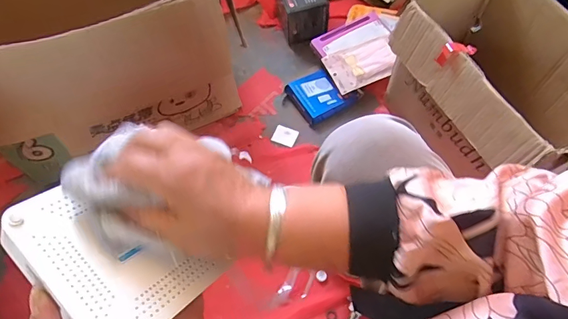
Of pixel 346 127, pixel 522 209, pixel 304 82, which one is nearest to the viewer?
pixel 522 209

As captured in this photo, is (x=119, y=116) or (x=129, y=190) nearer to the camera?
(x=129, y=190)

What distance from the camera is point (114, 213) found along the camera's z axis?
0.283 m

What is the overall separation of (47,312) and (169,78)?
589 mm

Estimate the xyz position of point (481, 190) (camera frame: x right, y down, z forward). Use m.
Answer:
(0.135, 0.021, 0.277)

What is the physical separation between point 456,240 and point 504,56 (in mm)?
724

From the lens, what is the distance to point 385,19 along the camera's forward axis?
1.116m

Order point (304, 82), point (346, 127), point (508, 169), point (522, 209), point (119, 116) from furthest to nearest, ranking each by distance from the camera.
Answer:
point (304, 82) > point (119, 116) > point (346, 127) > point (508, 169) > point (522, 209)

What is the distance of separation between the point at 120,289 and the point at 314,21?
94.8 centimetres

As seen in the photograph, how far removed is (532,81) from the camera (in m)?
0.813

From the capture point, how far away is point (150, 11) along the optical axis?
2.136ft

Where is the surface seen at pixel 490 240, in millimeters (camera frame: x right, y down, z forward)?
(132, 52, 259)

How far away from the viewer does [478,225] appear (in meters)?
0.262

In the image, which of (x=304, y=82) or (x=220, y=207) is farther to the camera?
(x=304, y=82)

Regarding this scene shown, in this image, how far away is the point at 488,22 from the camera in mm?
854

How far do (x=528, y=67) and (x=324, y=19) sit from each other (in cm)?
50.4

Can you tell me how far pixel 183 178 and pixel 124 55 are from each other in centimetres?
51.1

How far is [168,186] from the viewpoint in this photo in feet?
0.880

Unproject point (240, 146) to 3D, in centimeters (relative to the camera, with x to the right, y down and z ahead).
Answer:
(-10.2, -3.0, 95.4)

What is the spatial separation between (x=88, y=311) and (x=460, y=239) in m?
0.243

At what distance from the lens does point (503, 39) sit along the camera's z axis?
0.831m

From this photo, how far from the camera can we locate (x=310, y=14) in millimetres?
1069

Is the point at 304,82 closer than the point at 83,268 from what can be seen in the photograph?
No
